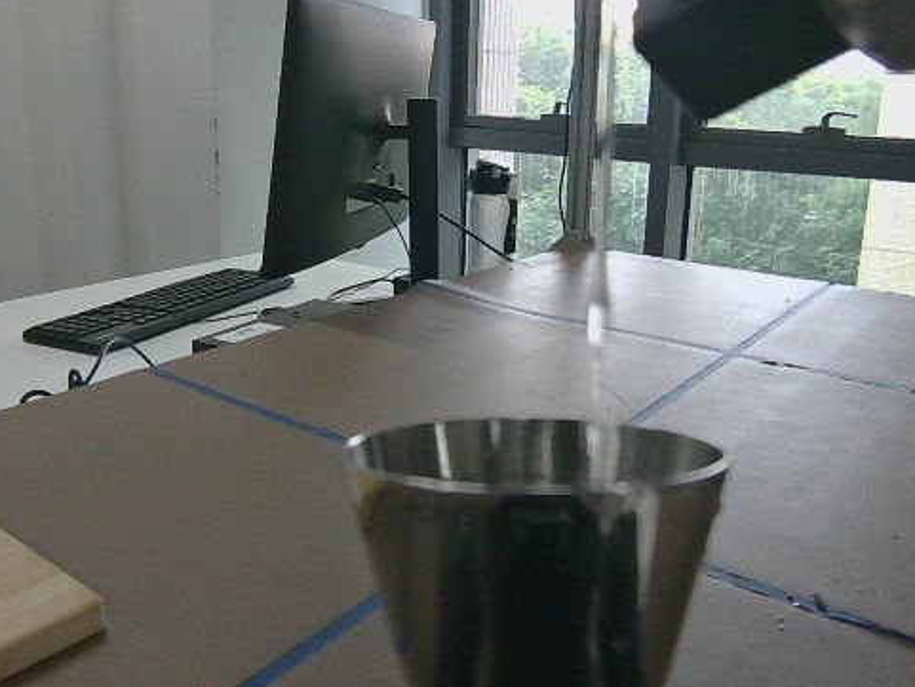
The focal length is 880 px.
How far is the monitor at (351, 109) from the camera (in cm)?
109.5
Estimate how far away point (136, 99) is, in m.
2.493
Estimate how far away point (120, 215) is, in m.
2.600
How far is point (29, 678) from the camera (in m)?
0.396
